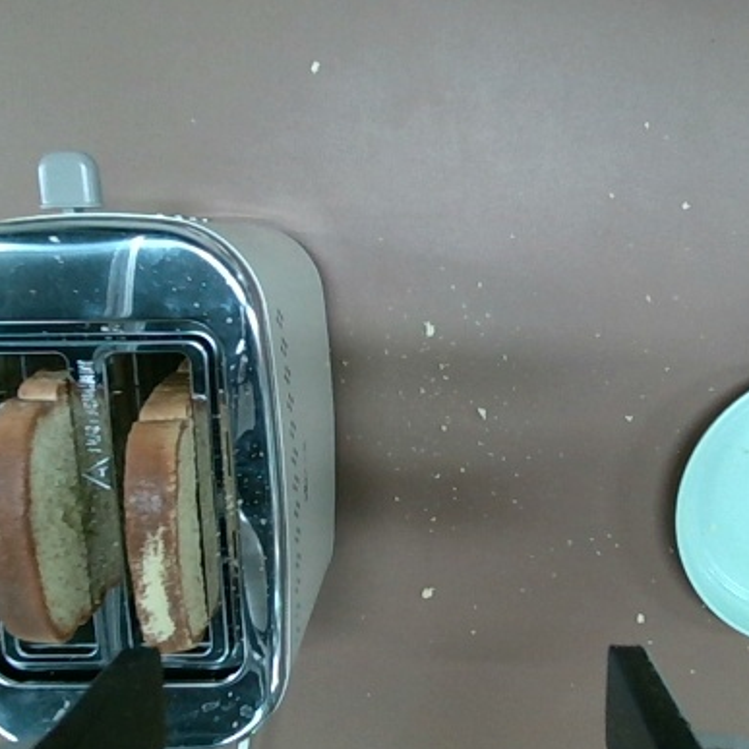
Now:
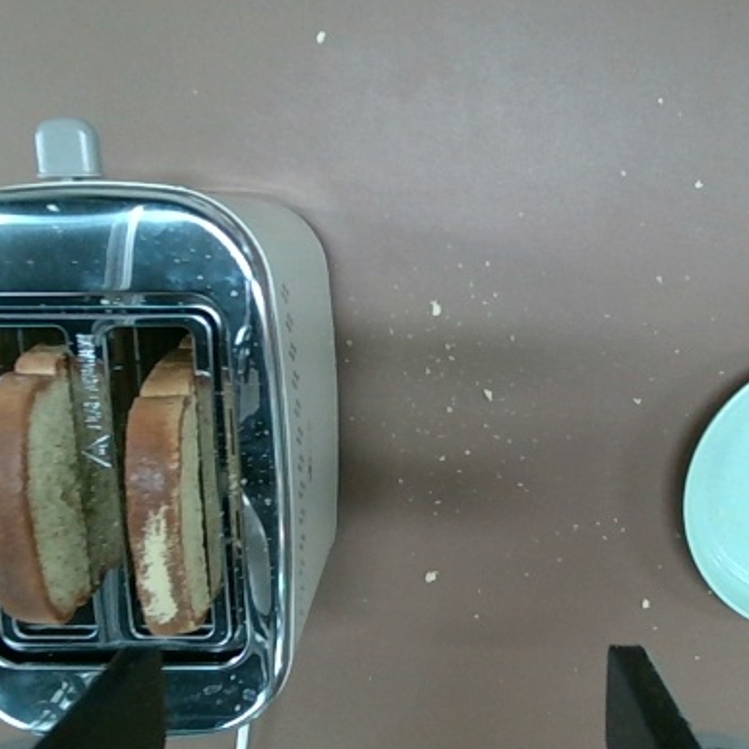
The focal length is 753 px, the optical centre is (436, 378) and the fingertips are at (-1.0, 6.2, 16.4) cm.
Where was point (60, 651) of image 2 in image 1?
[62, 669]
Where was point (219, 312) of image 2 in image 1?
[215, 338]
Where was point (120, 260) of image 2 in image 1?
[121, 288]
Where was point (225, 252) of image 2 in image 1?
[220, 280]
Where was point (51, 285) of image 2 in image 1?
[52, 313]
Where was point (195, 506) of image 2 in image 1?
[192, 526]
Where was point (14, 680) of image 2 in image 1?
[16, 698]
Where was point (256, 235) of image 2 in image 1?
[251, 262]
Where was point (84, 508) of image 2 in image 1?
[84, 529]
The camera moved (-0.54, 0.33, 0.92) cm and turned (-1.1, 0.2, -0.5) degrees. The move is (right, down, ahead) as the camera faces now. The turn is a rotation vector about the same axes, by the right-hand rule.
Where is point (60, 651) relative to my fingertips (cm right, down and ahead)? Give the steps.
In image 1: (62, 669)
Lens distortion: small
With the camera's turn undone = (62, 669) rotated by (1.1, -0.2, 0.5) degrees = (59, 650)
Disparity in x = 59 - 60 = -1 px, too small to triangulate
Depth: about 33.1 cm
Right of the camera: about -16.7 cm
Down from the camera: about 12.1 cm
From the fingertips = (right, down, depth) - fingertips = (-16.7, 12.1, 33.1) - (-1.0, 6.2, 16.4) = (-15.7, 5.9, 16.7) cm
Between the fingers? no
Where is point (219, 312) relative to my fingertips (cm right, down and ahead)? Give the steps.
In image 1: (215, 338)
Lens distortion: small
With the camera's turn undone = (215, 338) rotated by (1.1, -0.2, 0.5) degrees = (212, 321)
Disparity in y = 321 - 312 = 9 px, too small to triangulate
Depth: about 30.0 cm
Right of the camera = (x - centre x) * depth / focal length = (219 - 436) * 30.0 / 753 = -8.6 cm
Down from the camera = (y - centre y) * depth / focal length = (312 - 378) * 30.0 / 753 = -2.6 cm
From the fingertips = (right, down, depth) - fingertips = (-8.6, -2.6, 30.0) - (-1.0, 6.2, 16.4) = (-7.6, -8.8, 13.6) cm
Between the fingers? no
